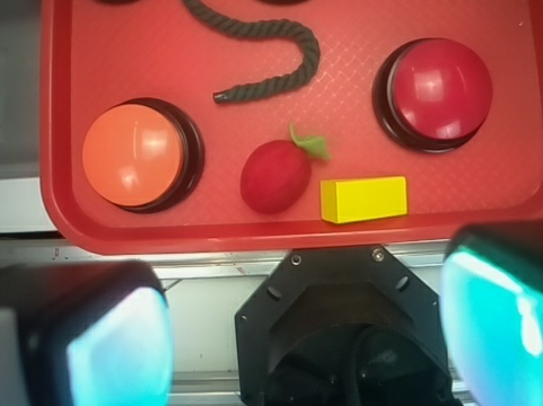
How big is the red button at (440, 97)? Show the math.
True size: about 7.9 cm
Edges: (431, 39), (449, 147)
Size in the image = sqrt((449 - 431)^2 + (147 - 39)^2) = 109 px
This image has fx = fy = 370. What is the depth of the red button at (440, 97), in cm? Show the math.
Depth = focal length * true size / size in the image = 370 * 7.9 / 109 = 26.8 cm
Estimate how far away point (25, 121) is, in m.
0.29
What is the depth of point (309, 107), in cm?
29.1
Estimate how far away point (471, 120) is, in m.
0.26
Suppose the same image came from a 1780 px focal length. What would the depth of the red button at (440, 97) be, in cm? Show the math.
Depth = focal length * true size / size in the image = 1780 * 7.9 / 109 = 129.0 cm
